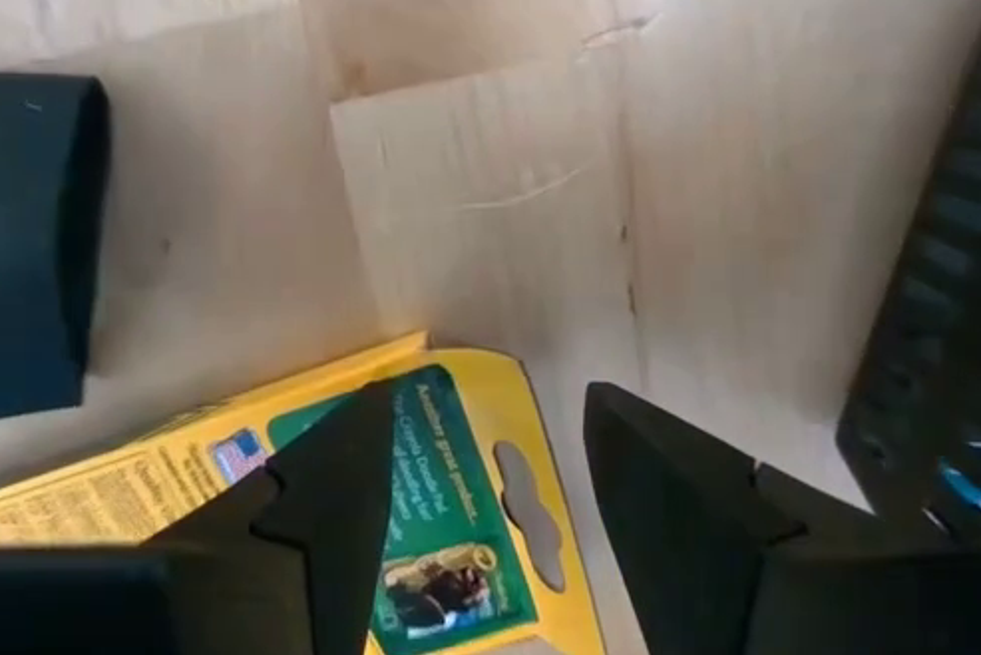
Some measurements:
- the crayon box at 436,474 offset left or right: left: 1.1 centimeters
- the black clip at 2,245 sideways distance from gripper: left: 7.1 centimeters
